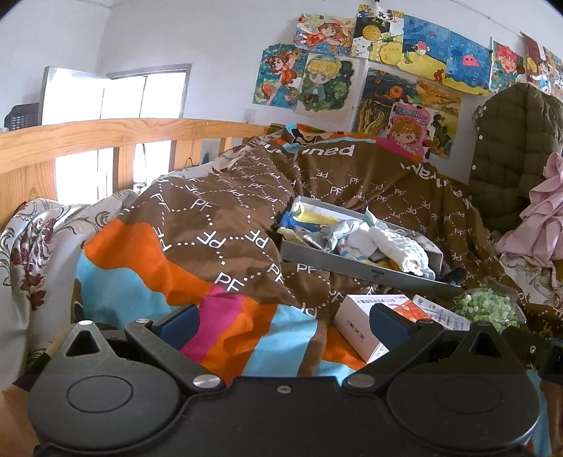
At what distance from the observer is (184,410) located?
48mm

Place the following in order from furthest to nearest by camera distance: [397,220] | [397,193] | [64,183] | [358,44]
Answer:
[64,183]
[358,44]
[397,193]
[397,220]

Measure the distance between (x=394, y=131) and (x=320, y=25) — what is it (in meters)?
0.71

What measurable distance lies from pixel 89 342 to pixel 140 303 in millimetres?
161

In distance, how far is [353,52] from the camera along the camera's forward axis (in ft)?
3.49

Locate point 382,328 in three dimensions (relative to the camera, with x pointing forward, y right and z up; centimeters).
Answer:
(11.7, 4.7, -4.2)

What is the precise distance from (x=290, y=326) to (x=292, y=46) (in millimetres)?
1448

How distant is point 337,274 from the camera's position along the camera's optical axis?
17.27 inches

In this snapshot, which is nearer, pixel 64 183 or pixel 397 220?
pixel 397 220

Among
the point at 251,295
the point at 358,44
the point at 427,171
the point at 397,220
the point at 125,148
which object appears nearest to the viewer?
the point at 251,295

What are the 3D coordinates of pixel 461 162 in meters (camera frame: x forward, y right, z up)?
(1.111, 0.927, 0.419)

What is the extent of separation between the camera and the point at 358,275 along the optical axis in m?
0.43

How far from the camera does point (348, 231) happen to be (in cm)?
43.8

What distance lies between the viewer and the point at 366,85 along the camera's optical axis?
112.4 cm

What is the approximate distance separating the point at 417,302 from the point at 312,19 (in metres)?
1.47

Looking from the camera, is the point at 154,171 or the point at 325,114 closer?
the point at 325,114

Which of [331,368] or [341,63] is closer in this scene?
[331,368]

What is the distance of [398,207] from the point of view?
73.3 centimetres

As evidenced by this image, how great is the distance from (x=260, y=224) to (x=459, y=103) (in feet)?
4.28

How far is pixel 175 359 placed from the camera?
0.07 metres

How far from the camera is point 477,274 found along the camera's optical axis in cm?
51.5

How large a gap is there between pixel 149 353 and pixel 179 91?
5.899ft

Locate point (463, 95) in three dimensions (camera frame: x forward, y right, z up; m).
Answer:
(0.972, 0.931, 0.770)
